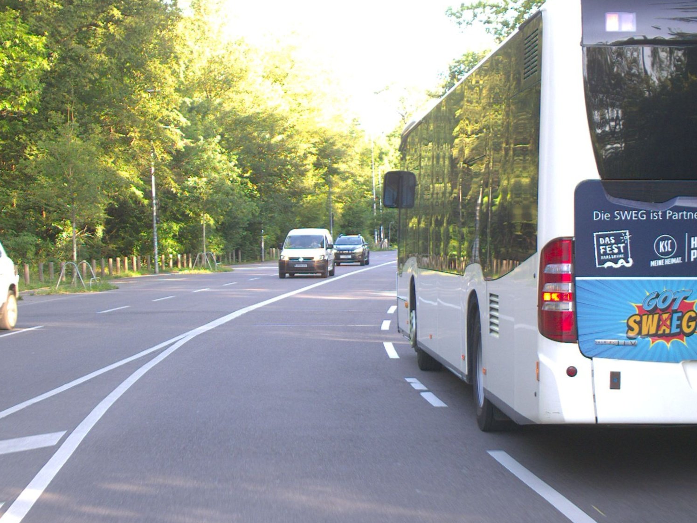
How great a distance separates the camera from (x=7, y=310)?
83.9 ft

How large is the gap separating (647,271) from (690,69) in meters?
1.07

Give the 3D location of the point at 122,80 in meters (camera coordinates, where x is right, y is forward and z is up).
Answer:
(-9.71, 68.37, 7.69)

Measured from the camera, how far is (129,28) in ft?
209

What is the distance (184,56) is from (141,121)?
3.13 meters

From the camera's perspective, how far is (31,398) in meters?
15.4

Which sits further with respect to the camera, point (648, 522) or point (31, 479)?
point (31, 479)

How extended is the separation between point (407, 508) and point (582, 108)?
8.08ft

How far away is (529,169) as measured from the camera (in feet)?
33.4

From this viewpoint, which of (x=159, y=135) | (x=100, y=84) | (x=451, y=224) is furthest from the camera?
(x=159, y=135)

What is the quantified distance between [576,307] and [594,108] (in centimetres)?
105

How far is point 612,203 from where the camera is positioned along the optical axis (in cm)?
824

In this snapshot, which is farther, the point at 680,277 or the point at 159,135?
the point at 159,135

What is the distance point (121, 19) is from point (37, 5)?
416 cm

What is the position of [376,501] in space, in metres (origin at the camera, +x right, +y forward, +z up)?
(0.16, 9.31, -1.39)

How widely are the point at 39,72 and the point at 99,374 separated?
141ft

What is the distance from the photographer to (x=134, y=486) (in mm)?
9951

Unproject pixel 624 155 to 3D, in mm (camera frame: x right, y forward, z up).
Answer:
(1419, 8248, 542)

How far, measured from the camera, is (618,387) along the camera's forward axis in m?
8.25

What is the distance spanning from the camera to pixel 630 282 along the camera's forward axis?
825cm

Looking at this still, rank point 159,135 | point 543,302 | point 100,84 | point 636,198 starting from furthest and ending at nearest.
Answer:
point 159,135, point 100,84, point 543,302, point 636,198

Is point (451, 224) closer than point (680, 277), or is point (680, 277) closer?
point (680, 277)

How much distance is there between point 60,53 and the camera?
60.4 meters
